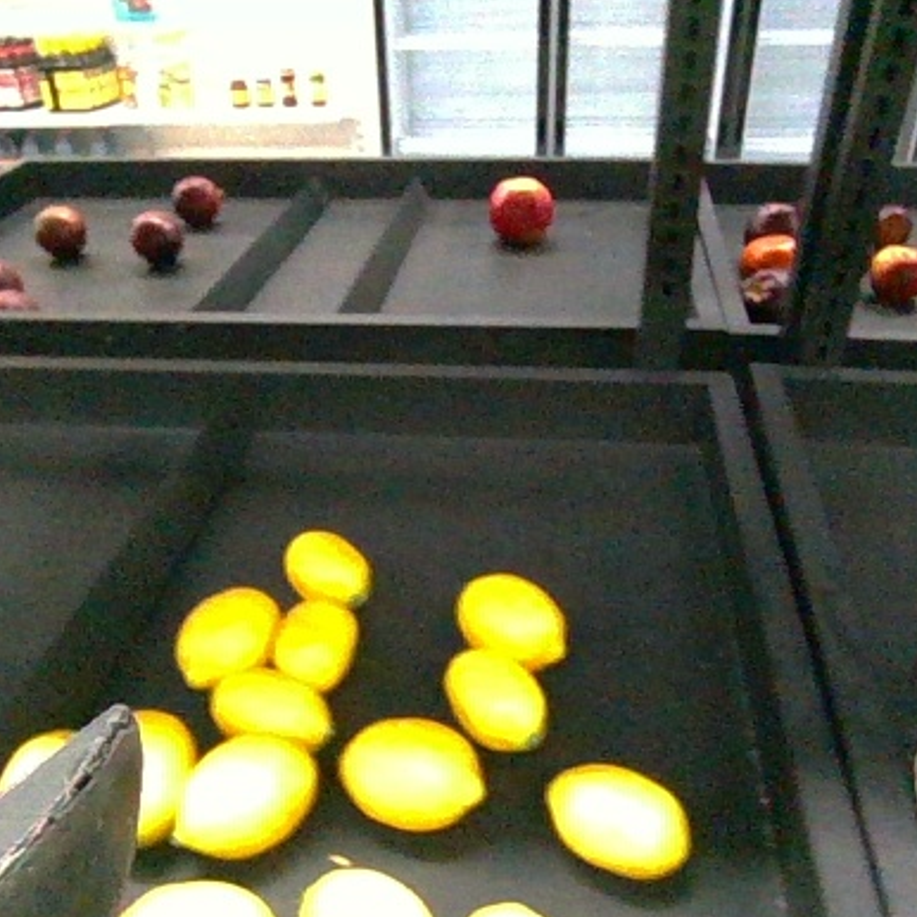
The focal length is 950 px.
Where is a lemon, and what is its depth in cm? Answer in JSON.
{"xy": [412, 773], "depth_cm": 56.6}
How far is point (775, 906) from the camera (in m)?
0.533
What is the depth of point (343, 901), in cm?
49.4
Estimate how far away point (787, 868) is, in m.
0.531
